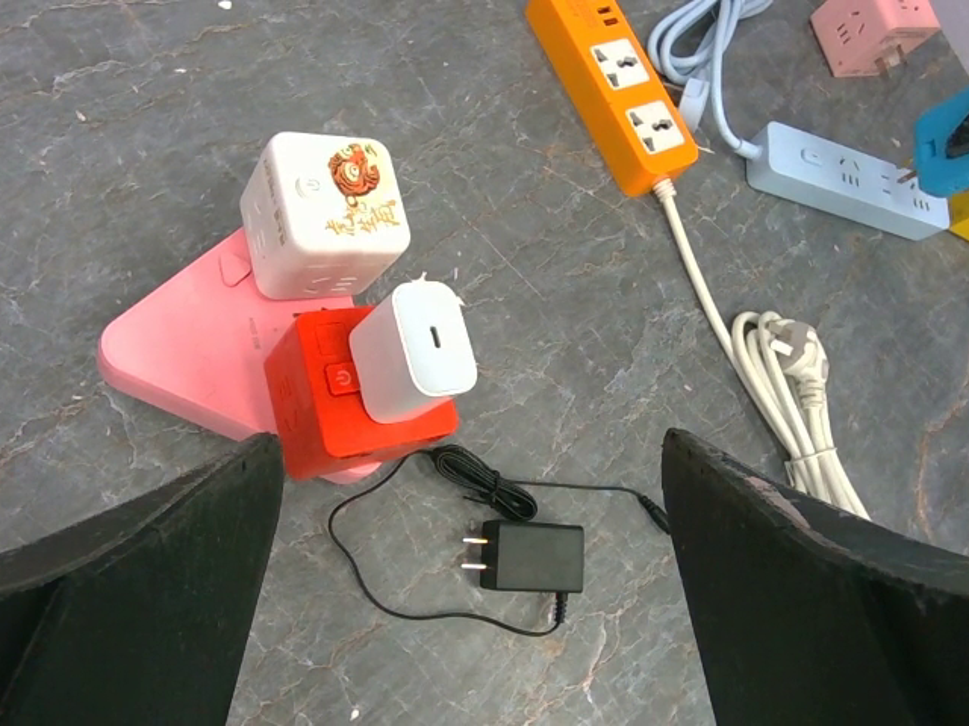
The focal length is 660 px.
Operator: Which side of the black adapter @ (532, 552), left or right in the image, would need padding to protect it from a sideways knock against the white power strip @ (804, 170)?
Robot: right
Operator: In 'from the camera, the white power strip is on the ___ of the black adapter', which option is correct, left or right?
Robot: right
